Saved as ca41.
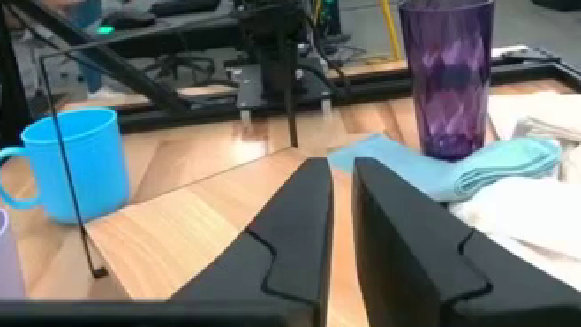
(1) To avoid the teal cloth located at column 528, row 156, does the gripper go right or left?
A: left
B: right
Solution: A
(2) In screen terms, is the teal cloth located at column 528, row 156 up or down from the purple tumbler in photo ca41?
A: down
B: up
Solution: A
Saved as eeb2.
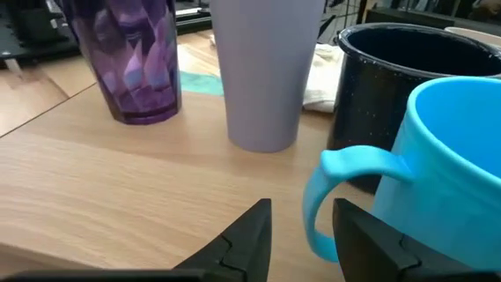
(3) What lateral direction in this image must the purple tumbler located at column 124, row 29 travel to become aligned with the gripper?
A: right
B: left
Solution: A
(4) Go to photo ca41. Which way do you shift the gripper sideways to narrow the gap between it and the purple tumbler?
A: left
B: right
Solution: B
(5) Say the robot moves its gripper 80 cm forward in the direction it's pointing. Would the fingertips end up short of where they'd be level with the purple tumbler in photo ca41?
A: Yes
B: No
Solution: B
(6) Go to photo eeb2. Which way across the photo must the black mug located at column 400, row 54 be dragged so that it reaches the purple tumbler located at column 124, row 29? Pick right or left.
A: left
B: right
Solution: A
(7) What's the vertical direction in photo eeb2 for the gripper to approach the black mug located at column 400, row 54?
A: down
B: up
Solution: B
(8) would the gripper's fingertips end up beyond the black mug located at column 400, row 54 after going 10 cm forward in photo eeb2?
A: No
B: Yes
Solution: A
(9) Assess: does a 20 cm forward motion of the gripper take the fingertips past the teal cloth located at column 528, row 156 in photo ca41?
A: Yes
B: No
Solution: B
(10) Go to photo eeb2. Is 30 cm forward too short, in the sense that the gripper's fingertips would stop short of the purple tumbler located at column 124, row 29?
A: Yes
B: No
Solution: B
